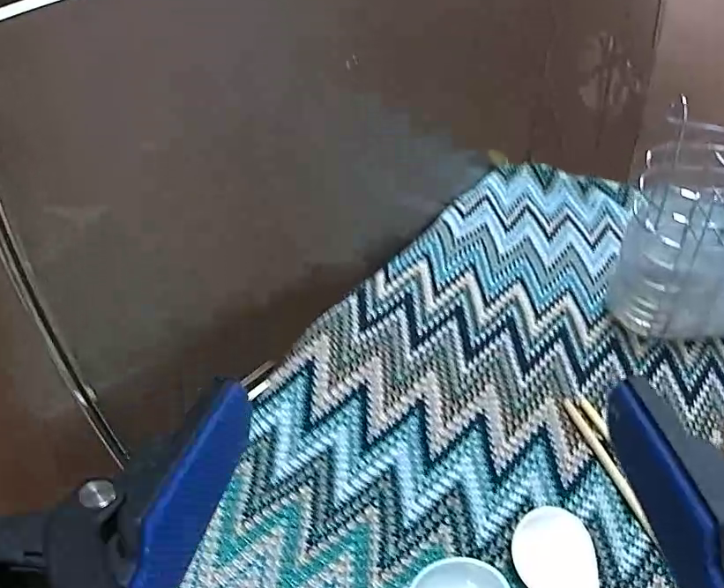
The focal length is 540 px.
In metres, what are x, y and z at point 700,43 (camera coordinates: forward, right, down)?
(0.863, 0.687, -0.505)

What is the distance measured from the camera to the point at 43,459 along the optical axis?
11.07 inches

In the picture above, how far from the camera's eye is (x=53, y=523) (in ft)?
0.241

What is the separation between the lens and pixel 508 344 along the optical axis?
38.1cm

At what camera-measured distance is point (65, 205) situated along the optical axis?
0.774 feet

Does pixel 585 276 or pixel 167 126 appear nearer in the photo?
pixel 167 126

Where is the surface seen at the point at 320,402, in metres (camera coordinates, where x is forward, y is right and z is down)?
(0.346, -0.027, 0.070)

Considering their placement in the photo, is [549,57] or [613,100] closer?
[549,57]

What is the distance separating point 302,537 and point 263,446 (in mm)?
66

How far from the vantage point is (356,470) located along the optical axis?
0.308 metres

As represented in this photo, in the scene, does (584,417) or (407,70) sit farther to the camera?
(407,70)

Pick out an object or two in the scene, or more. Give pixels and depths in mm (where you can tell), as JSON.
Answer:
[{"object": "zigzag-patterned cloth", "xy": [403, 418], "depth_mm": 337}, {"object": "wire insert", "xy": [712, 250]}, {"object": "white spoon", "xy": [579, 585], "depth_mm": 234}]

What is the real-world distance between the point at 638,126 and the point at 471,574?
1129 mm

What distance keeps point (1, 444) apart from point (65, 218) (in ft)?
0.455

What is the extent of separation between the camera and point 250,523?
0.922 ft

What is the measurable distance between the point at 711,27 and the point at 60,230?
3.766 feet

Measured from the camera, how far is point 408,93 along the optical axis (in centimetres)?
39.9

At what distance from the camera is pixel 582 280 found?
1.417ft
